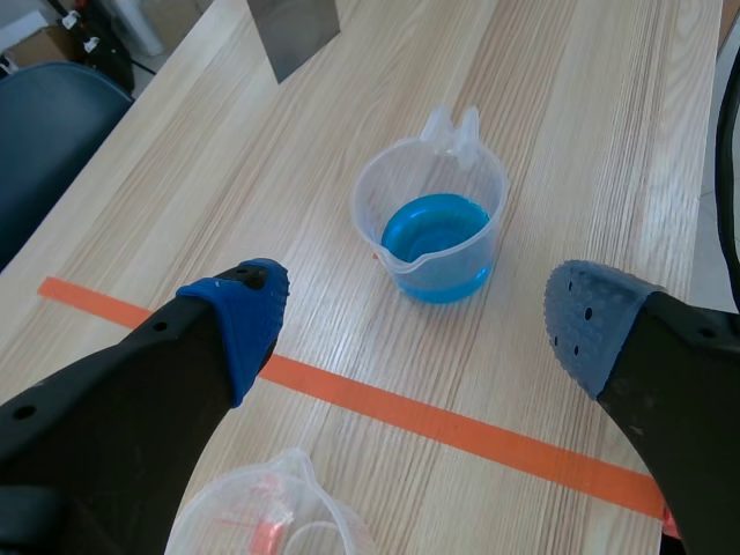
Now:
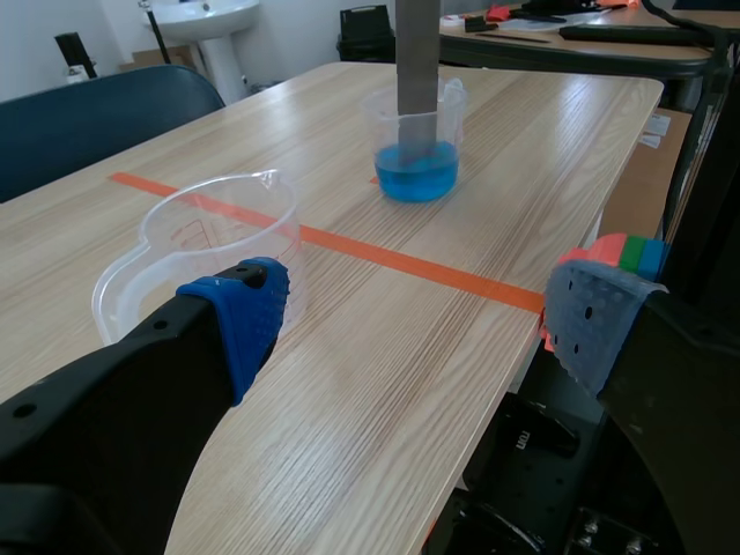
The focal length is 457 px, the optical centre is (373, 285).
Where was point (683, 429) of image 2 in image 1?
on the gripper
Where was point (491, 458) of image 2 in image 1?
hidden
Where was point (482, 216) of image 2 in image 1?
[542, 317]
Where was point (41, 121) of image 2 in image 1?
out of view
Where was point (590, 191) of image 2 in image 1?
[672, 238]
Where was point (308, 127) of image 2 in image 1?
[258, 137]
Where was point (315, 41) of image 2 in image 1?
out of view
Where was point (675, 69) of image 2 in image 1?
out of view
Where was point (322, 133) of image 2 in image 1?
[280, 148]
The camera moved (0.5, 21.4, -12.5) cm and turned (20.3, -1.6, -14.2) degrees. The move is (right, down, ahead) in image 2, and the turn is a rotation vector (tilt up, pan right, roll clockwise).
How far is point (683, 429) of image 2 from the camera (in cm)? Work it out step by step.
In image 1: it moves with the camera, so can't triangulate
Depth by eye ≈ 7.9 cm
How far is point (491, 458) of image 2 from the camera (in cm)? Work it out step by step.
In image 1: hidden, so can't triangulate
Depth by eye ≈ 44.2 cm
